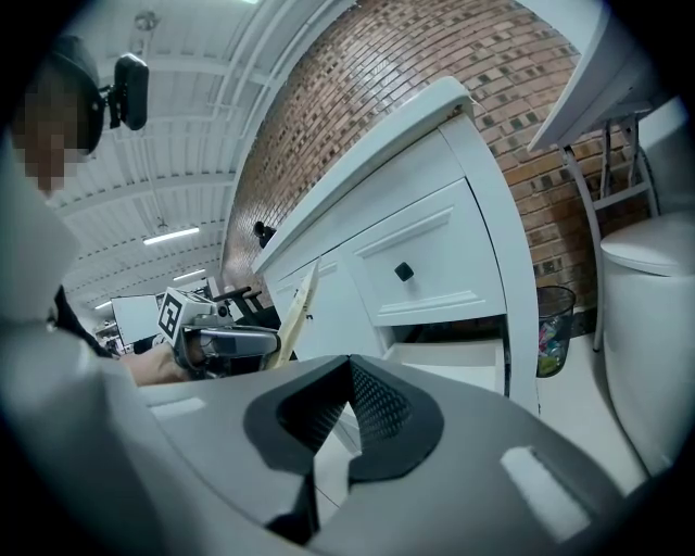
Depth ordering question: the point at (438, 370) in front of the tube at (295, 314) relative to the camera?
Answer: no
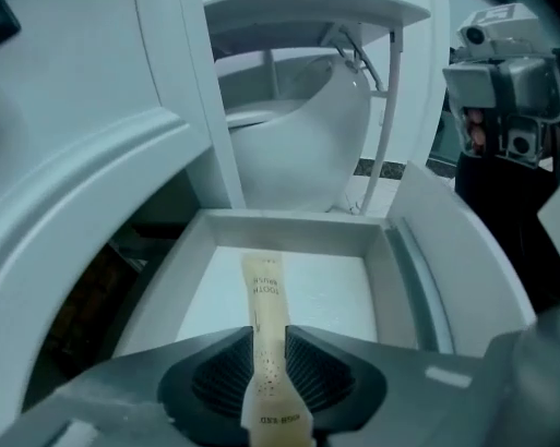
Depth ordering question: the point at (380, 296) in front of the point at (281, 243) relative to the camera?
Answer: yes
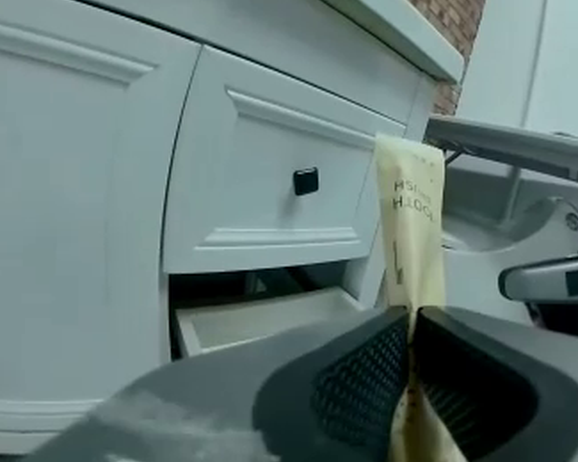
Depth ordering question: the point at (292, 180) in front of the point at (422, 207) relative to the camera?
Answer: no
